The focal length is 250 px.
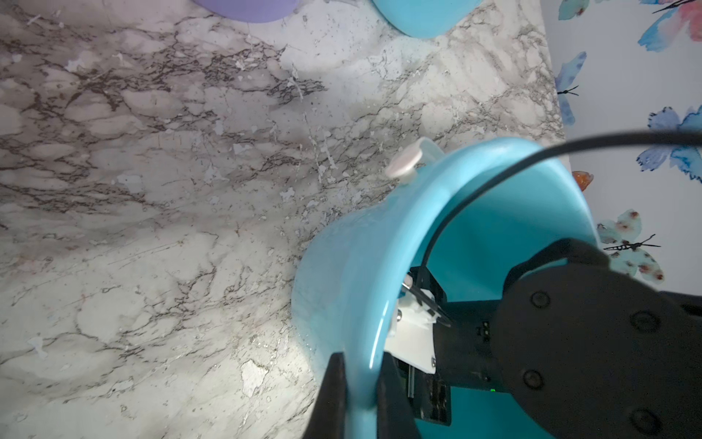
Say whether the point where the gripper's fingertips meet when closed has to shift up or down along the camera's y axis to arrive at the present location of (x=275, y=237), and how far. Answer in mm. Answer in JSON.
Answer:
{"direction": "up", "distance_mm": 38}

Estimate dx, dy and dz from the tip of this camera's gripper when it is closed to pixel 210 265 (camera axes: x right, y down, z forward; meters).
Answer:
(-0.127, -0.016, 0.122)

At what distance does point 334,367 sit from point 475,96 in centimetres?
44.6

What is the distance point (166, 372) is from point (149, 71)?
23.3 centimetres

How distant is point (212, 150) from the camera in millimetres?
223

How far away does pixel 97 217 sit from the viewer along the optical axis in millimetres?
186

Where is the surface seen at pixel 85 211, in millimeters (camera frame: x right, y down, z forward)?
(-200, -9, 183)

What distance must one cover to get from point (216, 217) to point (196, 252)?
0.107 feet

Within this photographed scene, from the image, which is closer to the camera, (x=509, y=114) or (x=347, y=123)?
(x=347, y=123)

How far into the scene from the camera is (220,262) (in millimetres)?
221

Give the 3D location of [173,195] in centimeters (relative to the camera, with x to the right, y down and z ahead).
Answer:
(-15.3, -2.3, 20.8)

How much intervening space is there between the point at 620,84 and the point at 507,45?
0.27m

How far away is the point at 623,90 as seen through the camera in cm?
49.9

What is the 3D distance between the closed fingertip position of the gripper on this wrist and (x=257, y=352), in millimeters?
174

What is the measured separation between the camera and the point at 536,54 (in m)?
0.50

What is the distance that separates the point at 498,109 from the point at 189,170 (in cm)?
47.0

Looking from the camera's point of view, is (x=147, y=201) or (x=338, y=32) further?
(x=338, y=32)

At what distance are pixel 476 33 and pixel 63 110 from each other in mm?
527

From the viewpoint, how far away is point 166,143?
208 millimetres

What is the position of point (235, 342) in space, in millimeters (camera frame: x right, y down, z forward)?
(-108, 101, 223)

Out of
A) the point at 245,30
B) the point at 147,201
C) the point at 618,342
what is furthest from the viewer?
the point at 245,30

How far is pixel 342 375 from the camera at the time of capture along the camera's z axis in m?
0.08

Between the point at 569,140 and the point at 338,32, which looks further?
the point at 569,140

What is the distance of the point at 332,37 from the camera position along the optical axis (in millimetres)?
286

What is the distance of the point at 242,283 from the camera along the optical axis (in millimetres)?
228

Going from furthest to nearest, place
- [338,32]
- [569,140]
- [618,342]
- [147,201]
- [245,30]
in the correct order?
[569,140], [338,32], [245,30], [147,201], [618,342]

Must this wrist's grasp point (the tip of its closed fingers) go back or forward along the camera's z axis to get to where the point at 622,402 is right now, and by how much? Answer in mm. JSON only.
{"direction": "back", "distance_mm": 17}
